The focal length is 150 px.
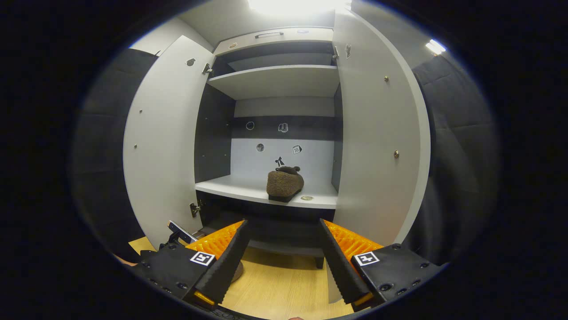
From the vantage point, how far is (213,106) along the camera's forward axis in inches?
20.14

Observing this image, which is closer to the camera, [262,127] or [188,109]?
[188,109]

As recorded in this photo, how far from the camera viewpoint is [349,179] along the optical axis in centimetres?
28.0

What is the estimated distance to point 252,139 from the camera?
0.704 meters

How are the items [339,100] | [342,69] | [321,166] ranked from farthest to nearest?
[321,166] → [339,100] → [342,69]

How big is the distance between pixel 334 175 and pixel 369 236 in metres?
0.443

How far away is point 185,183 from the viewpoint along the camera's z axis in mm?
379

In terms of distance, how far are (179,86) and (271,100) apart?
0.478 meters

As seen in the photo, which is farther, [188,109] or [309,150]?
[309,150]

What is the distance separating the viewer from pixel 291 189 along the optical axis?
15.09 inches

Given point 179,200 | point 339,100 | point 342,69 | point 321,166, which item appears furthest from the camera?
point 321,166

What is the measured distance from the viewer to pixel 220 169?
2.052ft

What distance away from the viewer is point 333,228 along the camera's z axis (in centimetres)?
11.9

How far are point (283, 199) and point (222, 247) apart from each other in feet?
0.959

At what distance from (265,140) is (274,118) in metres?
0.130

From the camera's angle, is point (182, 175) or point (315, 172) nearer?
point (182, 175)

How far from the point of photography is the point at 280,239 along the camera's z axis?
0.440 meters

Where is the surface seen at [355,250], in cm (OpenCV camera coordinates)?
(5.3, 7.4, 7.8)

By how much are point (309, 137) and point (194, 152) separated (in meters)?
0.503

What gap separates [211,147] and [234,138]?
0.191m

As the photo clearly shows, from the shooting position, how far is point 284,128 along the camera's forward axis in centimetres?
67.5

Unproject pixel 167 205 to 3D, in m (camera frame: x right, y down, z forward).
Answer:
(-0.338, 0.136, 0.291)

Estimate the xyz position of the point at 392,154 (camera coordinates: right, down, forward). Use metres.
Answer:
(0.119, -0.012, 0.125)
